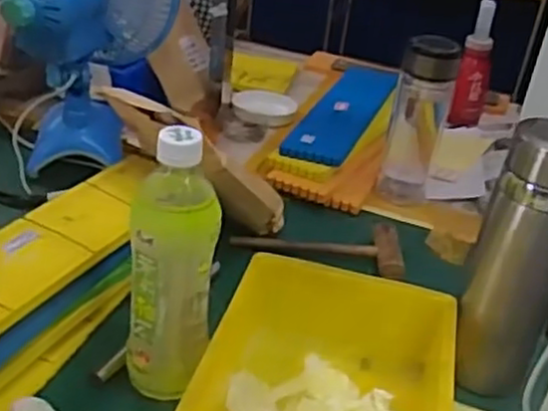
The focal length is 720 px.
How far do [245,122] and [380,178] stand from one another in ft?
0.720

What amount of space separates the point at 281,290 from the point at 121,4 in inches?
14.99

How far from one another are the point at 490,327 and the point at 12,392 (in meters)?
0.382

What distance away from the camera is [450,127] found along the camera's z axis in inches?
42.28

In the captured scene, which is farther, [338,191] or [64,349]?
[338,191]

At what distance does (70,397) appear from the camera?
0.554m

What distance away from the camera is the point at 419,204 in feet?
2.914

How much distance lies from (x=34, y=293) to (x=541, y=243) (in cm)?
38.5

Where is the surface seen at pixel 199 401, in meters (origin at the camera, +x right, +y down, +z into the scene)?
(-0.050, 0.132, 0.479)

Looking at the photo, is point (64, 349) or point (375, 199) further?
point (375, 199)

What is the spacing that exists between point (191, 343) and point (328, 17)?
1.713 metres

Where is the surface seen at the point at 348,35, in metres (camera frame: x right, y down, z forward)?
(0.225, -0.517, 2.187)

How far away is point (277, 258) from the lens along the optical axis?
1.976 ft

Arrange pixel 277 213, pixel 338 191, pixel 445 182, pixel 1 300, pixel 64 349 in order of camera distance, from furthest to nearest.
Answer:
1. pixel 445 182
2. pixel 338 191
3. pixel 277 213
4. pixel 64 349
5. pixel 1 300

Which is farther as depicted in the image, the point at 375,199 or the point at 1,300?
the point at 375,199

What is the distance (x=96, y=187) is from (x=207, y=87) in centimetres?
38.5

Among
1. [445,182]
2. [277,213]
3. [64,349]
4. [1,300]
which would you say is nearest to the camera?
[1,300]

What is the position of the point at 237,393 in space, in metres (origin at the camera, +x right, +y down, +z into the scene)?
(-0.029, 0.148, 0.562)

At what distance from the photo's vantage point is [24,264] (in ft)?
1.824

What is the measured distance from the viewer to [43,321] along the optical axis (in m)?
0.552

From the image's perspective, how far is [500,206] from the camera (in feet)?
1.823

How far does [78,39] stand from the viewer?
755 mm

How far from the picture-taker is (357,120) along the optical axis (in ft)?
3.152
